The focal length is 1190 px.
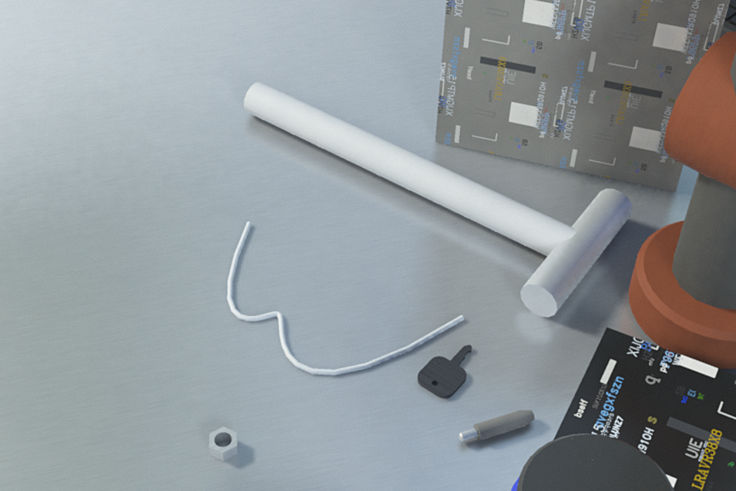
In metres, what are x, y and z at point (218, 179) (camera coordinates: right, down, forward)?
(-0.108, -0.047, 0.858)

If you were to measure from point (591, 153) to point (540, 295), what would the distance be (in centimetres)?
14.5

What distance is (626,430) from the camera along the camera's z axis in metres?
0.683

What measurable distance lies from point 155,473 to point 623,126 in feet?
1.305

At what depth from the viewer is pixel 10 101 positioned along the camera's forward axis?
91.4 cm

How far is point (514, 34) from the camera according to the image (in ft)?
2.635

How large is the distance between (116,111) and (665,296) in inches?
17.12

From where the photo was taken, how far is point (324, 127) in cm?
86.4

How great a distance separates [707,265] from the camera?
0.717 meters

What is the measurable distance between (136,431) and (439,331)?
0.653 feet

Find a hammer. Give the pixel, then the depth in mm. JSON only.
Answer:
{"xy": [462, 196], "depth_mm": 819}

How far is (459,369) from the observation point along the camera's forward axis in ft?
2.421

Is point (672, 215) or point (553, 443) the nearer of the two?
point (553, 443)

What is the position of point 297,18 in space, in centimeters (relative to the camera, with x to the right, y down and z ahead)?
(-6.0, -19.1, 99.8)

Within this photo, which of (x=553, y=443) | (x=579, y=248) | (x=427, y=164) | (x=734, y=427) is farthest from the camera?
(x=427, y=164)

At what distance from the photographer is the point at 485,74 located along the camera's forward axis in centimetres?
83.3

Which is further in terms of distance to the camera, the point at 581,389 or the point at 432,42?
the point at 432,42

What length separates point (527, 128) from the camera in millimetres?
856

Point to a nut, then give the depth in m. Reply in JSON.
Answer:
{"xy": [221, 436], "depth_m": 0.699}
